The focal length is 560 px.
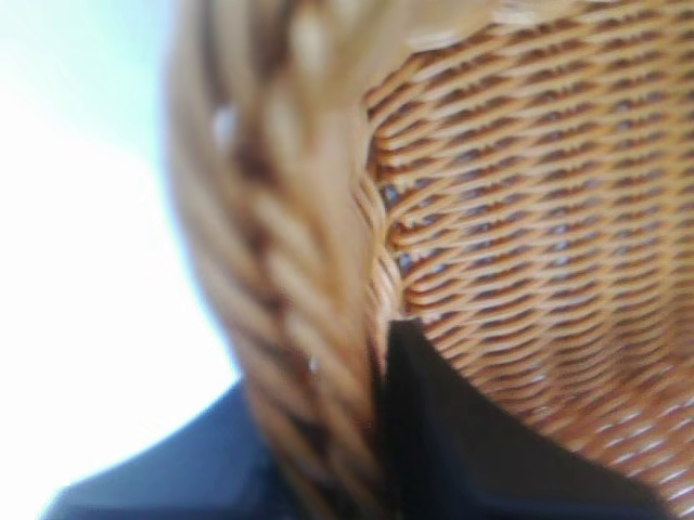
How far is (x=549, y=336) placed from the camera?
0.17m

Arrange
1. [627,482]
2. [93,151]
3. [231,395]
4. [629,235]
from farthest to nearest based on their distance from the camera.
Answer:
[629,235] → [93,151] → [231,395] → [627,482]

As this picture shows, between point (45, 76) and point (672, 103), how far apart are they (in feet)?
0.52

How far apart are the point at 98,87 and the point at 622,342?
0.557ft

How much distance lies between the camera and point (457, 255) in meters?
0.15

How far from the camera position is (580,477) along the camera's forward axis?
0.197 ft

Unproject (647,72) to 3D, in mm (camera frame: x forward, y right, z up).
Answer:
(146, 76, 45)

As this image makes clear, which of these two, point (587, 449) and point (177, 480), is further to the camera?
point (587, 449)

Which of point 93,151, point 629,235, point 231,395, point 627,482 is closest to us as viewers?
point 627,482

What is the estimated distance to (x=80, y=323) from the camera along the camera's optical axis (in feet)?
0.51

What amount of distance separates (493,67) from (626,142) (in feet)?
0.15

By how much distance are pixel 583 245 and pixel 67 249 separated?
142 mm

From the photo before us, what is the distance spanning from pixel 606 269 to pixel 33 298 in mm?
162

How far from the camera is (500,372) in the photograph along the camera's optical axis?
17.4cm

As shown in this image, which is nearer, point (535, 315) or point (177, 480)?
point (177, 480)

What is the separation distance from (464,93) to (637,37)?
4.7cm

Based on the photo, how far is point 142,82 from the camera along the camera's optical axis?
5.42 inches

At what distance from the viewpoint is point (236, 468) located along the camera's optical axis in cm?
6.4

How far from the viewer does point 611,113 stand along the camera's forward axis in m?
0.15

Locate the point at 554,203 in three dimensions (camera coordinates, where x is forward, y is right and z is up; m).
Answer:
(0.154, 0.055, 0.012)

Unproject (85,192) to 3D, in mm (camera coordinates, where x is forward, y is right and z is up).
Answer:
(144, -69, 14)

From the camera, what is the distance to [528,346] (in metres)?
0.17

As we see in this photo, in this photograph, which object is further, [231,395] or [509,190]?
[509,190]
